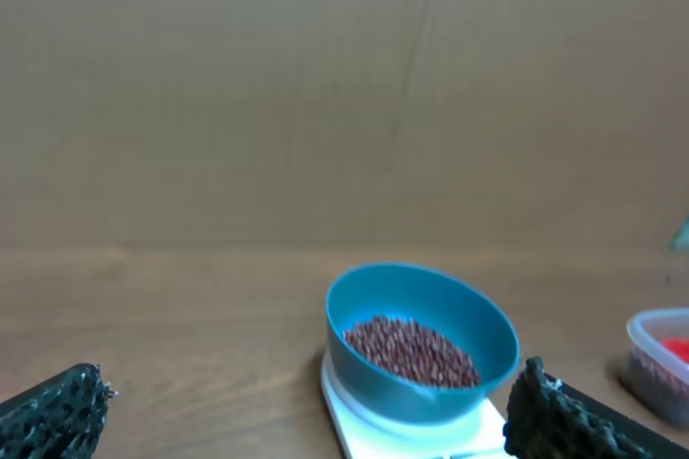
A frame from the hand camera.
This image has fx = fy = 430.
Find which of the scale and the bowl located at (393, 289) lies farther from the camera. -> bowl
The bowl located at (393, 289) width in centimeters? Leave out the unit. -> 16.3
